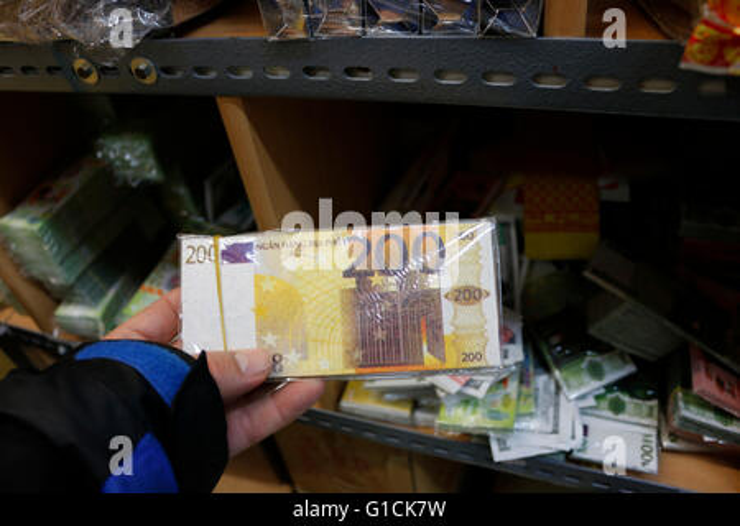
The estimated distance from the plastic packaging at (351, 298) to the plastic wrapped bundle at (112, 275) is 23.9cm.
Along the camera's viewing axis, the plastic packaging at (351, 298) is 30.4cm out.
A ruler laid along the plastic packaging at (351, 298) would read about 14.7cm.
